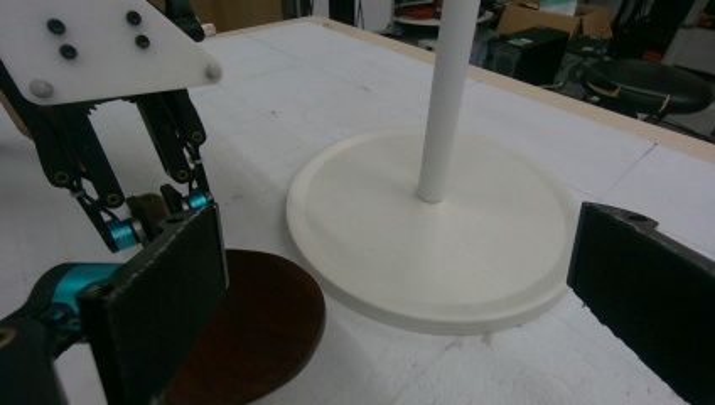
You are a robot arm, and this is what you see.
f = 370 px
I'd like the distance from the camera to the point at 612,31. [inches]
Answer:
I'd estimate 95.9 inches.
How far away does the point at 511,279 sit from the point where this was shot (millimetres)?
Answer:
Roughly 204 millimetres from the viewpoint.
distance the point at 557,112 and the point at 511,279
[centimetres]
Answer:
Somewhere around 26.8 centimetres.
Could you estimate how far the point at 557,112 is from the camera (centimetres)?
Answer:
39.2 centimetres.
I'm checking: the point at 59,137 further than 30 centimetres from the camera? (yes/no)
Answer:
no
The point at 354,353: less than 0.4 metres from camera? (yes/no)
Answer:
yes
